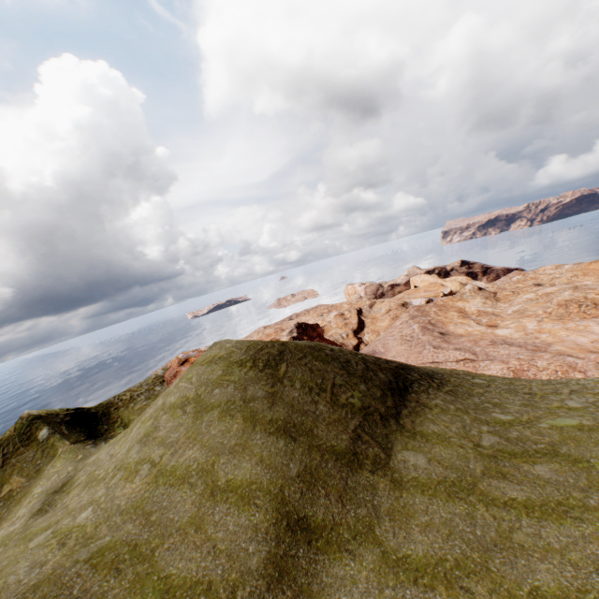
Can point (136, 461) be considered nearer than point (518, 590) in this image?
No

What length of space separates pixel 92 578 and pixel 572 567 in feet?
42.7

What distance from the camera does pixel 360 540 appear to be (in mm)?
9109

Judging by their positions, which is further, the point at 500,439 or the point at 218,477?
the point at 500,439

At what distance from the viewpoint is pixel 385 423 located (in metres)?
14.3

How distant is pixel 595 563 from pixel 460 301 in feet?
159

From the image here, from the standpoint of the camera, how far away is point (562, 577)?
7406mm

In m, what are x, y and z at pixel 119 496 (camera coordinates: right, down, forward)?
(-7.29, 7.98, 12.12)

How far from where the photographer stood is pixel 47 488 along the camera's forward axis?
1978 centimetres

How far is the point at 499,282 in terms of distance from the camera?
67812mm

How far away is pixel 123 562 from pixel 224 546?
121 inches

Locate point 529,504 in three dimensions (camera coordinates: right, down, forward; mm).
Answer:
(7426, 6640, 9680)

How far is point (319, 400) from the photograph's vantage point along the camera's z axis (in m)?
14.8

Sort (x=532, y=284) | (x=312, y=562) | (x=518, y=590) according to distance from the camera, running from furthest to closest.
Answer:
(x=532, y=284), (x=312, y=562), (x=518, y=590)

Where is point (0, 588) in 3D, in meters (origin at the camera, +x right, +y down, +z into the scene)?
(-8.81, 8.50, 8.82)

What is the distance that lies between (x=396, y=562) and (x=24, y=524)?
18.1m

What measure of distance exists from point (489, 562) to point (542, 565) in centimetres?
123

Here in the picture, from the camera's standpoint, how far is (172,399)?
16.6m

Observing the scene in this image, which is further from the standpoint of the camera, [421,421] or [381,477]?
[421,421]

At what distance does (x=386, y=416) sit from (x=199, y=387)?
32.1ft

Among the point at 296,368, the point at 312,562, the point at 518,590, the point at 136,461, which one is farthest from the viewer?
the point at 296,368

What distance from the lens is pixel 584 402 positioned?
16641 millimetres

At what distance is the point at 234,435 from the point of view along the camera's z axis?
42.4ft
